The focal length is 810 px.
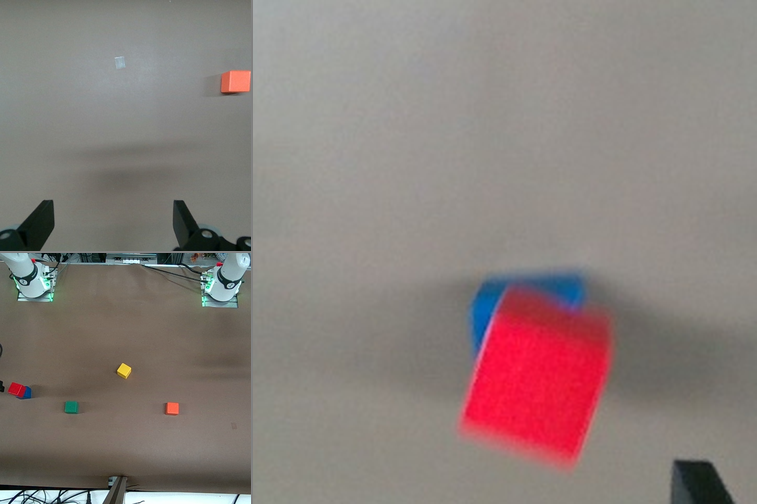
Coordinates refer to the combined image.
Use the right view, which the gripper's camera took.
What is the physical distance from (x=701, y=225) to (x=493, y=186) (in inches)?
4.15

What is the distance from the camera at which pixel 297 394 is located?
444 mm

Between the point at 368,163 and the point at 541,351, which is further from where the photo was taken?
the point at 368,163

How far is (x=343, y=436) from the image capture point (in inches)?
17.55

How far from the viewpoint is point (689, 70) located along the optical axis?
385 millimetres

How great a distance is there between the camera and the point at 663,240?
1.325 ft

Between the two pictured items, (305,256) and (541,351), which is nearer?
(541,351)

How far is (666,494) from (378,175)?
0.731ft

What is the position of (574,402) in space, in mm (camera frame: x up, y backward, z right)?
(-59, -323, 27)

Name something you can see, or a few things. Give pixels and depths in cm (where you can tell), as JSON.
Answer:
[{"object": "blue cube", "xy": [489, 305]}, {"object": "red block", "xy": [536, 374], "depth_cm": 32.3}]

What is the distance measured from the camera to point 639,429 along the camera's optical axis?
42.5cm

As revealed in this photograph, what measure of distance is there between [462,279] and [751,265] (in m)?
0.145

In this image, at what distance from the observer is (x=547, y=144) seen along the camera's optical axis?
0.401 metres

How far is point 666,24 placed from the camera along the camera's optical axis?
1.253 feet

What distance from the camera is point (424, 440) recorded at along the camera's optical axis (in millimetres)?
441

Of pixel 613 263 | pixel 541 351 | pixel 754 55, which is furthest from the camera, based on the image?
pixel 613 263

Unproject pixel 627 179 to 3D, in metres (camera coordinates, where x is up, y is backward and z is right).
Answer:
(0.036, -0.400, 0.060)

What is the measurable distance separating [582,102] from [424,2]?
0.306 feet
